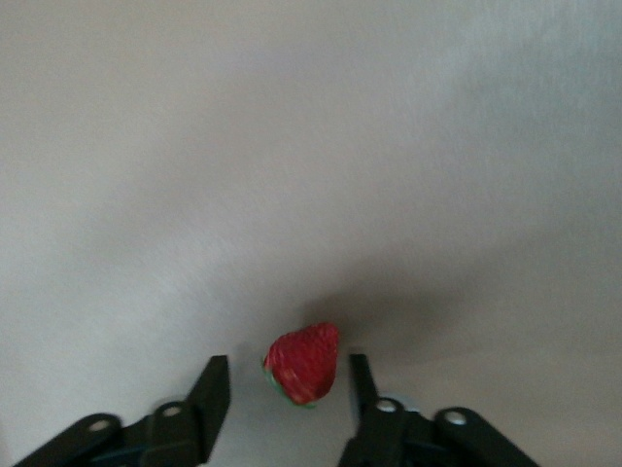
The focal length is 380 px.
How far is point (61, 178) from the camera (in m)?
0.200
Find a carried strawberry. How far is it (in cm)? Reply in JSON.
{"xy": [301, 359], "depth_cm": 14.0}
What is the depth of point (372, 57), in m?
0.151
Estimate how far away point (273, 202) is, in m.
0.172
